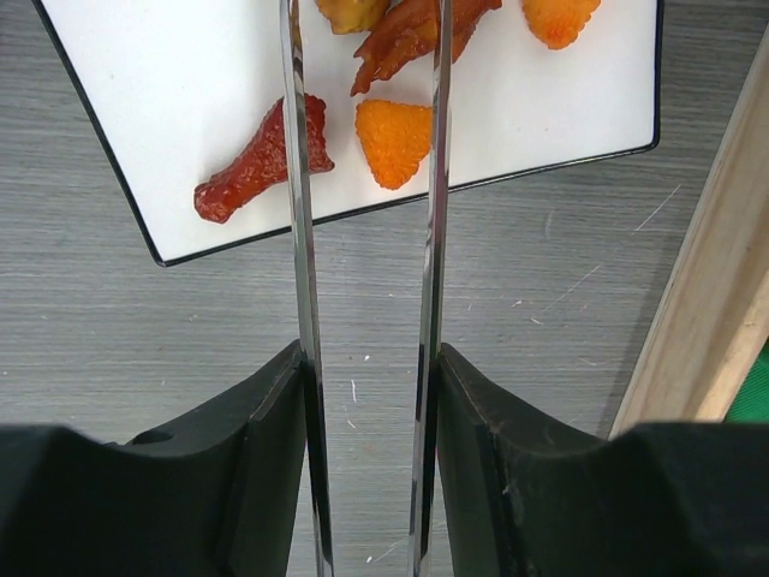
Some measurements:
<question>Straight-line distance, gripper fingertips to the food located at (260,167)? Measure in mm. Roughly is fine.</question>
<answer>Around 83 millimetres.</answer>
<question>In this image, is the white plate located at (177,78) less than 300 millimetres from the tips of the fingers? True or false?</question>
<answer>True.</answer>
